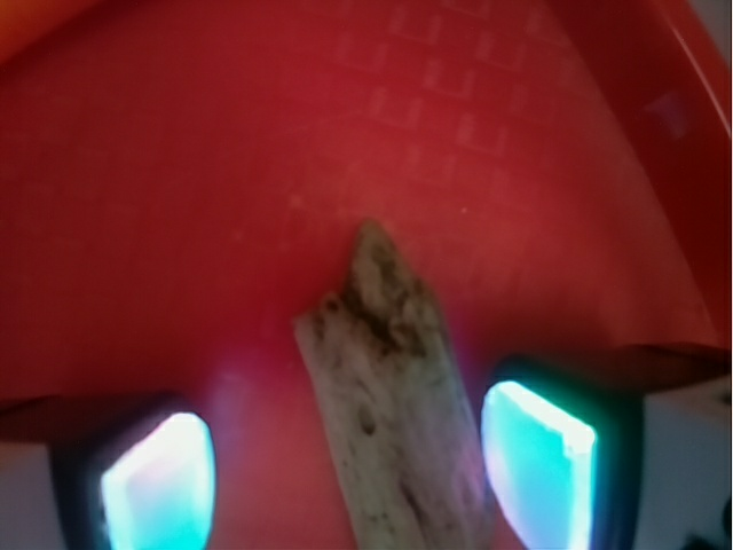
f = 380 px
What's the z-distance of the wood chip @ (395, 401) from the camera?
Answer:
8.3 cm
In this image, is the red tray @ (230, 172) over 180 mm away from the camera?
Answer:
no
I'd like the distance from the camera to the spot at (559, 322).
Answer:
8.8 cm
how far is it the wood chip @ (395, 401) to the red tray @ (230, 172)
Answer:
6.4 cm
